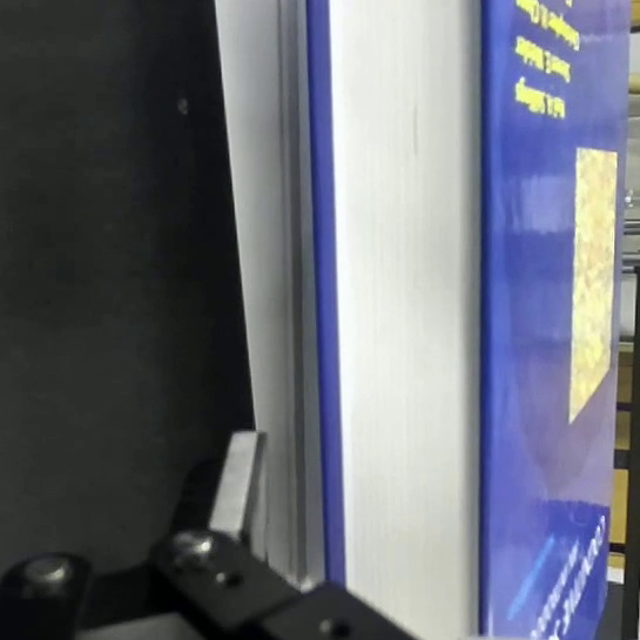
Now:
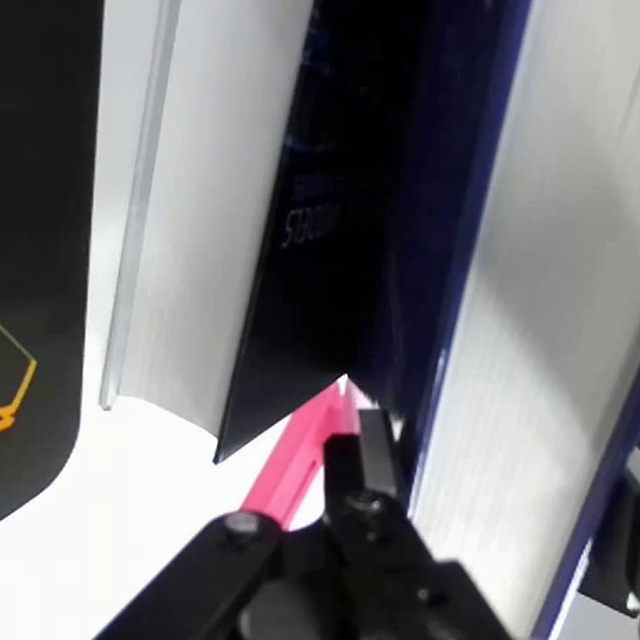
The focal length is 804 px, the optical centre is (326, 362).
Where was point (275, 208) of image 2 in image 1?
hidden
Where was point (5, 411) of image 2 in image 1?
out of view
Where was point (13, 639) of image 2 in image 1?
out of view
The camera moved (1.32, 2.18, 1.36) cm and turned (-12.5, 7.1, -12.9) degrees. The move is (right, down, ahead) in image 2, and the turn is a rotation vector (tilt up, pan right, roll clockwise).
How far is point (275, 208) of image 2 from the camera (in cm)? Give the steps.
In image 1: hidden, so can't triangulate
Depth by eye ~ 22.2 cm
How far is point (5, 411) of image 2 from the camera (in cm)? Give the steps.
In image 1: out of view, so can't triangulate
Depth by eye ~ 21.6 cm
